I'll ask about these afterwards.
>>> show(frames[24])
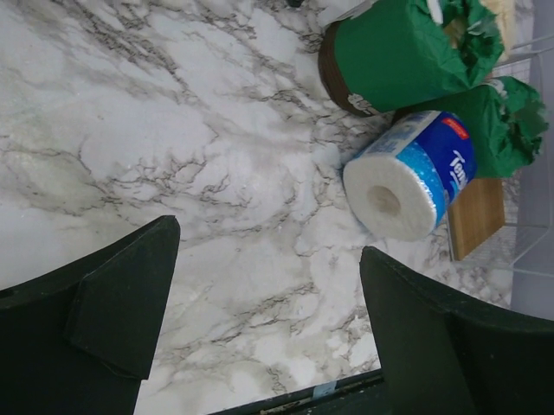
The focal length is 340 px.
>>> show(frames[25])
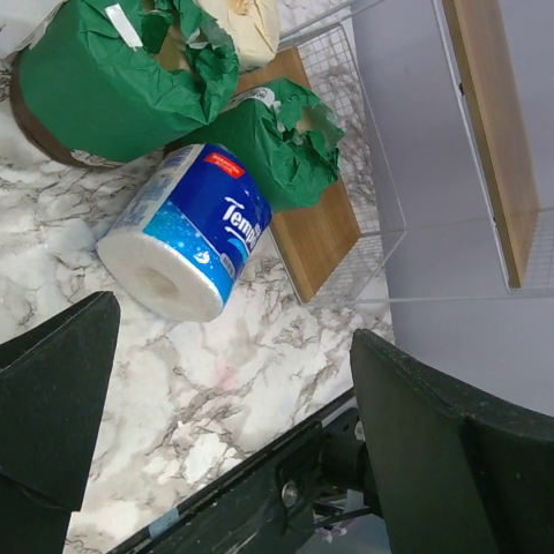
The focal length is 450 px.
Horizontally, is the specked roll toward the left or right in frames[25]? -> left
